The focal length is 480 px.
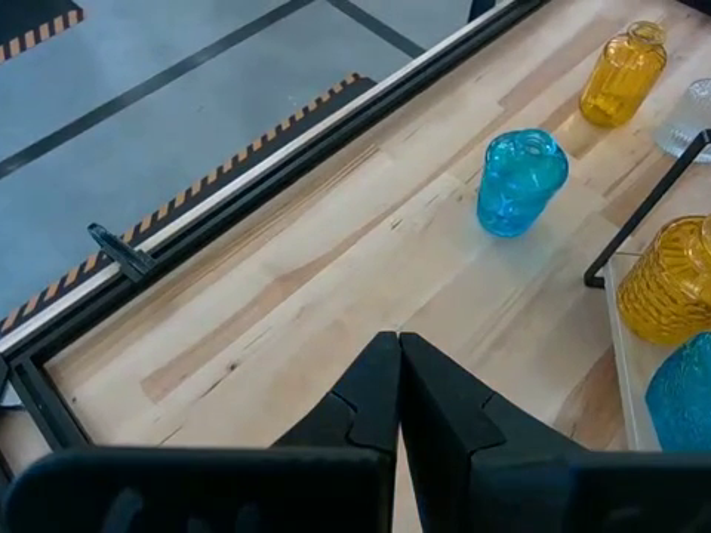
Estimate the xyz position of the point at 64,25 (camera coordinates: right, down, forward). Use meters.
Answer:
(-1.217, -1.005, 2.002)

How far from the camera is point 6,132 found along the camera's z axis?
5.625ft

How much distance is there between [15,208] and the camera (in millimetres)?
1550

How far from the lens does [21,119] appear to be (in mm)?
1747

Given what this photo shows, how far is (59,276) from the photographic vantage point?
4.680 ft

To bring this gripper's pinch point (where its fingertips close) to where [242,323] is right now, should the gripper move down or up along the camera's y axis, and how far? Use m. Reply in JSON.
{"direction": "down", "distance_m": 0.030}

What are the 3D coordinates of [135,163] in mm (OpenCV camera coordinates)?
(-752, -351, 1641)

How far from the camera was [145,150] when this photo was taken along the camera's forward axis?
1671 mm

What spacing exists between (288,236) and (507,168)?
8.15 inches

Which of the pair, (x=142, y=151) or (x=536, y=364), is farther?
(x=142, y=151)

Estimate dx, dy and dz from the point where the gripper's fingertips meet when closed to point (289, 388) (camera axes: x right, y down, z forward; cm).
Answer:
(-6.4, 7.9, 28.0)

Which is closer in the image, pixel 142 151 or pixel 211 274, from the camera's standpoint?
pixel 211 274

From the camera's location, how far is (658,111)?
1.763ft

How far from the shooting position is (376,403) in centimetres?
7.0

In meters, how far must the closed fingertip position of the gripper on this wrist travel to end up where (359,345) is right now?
0.30

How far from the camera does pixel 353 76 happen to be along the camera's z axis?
6.068 feet

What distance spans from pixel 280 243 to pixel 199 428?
0.18 meters

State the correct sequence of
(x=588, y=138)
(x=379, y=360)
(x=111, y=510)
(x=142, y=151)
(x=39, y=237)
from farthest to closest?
(x=142, y=151)
(x=39, y=237)
(x=588, y=138)
(x=379, y=360)
(x=111, y=510)

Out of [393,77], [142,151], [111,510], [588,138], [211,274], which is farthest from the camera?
[142,151]

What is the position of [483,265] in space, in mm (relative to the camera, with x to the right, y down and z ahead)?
(118, 0, 442)

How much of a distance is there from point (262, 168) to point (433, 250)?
0.19 m

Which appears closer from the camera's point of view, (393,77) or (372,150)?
(372,150)

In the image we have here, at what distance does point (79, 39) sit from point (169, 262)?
2038mm

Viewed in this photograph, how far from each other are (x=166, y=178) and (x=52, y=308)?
1.29m

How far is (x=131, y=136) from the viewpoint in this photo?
1.70 m

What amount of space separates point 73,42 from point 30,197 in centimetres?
79.9

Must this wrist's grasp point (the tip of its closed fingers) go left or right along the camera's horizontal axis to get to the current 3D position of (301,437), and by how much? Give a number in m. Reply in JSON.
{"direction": "left", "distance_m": 0.018}
